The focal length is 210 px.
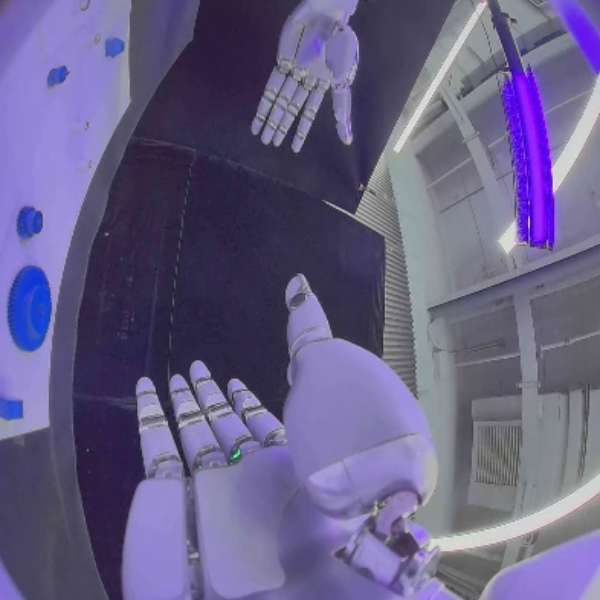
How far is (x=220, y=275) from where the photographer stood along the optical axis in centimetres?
75.3

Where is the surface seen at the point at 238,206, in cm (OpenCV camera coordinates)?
(-25.5, -31.7, 81.9)

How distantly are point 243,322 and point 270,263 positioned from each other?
0.230 meters

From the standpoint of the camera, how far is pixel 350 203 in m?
1.123

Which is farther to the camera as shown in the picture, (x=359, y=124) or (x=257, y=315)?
(x=359, y=124)

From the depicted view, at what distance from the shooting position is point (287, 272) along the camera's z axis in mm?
876

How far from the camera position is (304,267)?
915 mm

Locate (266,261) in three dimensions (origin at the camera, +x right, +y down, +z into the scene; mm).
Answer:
(-138, -127, 842)

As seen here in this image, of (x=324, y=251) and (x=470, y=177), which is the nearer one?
(x=324, y=251)

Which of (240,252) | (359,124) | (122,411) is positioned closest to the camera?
(122,411)

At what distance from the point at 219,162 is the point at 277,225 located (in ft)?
1.144

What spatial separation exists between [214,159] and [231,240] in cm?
32.2

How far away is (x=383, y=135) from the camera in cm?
105.6

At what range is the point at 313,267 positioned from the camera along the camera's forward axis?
37.00 inches

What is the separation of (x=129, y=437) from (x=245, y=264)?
2.229ft

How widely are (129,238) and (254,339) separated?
582 mm

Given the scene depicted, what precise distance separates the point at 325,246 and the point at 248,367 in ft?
1.899

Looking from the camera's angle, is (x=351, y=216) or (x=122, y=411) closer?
(x=122, y=411)

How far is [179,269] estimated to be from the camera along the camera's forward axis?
0.683 m

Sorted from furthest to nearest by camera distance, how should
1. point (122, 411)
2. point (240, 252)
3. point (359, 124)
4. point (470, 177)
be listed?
point (470, 177), point (359, 124), point (240, 252), point (122, 411)

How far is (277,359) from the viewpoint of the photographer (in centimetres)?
80.6

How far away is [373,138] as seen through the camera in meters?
1.045

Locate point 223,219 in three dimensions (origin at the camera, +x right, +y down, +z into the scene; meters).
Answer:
(-0.307, -0.267, 0.783)
